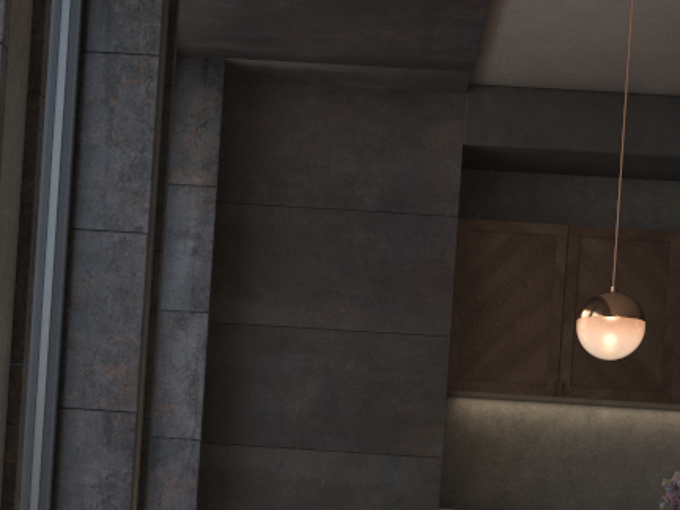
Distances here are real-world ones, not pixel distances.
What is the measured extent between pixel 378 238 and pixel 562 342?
1063 mm

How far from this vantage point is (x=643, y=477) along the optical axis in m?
7.26

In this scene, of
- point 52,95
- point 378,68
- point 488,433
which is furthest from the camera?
point 488,433

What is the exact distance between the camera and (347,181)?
707cm

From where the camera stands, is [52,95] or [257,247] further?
[257,247]

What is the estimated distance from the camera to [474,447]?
7302 mm

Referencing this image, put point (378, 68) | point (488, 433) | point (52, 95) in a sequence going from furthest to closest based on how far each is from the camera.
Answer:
point (488, 433) → point (378, 68) → point (52, 95)

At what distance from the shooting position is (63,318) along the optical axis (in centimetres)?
466

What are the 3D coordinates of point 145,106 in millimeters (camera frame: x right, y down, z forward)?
(-652, -487, 4815)

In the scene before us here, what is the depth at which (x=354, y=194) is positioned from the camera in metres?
7.05

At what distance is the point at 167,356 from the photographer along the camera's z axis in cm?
658

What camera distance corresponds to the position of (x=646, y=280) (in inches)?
280

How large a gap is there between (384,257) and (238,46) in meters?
1.23

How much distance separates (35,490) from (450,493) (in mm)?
3236

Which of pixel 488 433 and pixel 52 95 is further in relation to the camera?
pixel 488 433

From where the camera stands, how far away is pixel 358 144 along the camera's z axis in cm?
710

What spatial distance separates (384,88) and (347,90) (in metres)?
0.19

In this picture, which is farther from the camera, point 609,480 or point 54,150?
point 609,480

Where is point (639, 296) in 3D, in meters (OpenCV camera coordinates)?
(1.51, 0.21, 7.09)

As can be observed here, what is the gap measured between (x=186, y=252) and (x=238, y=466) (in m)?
1.08

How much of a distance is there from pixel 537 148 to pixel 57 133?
10.0 feet

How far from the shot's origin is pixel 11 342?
309cm

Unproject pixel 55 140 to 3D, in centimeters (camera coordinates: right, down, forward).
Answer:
(-93, -36, 466)
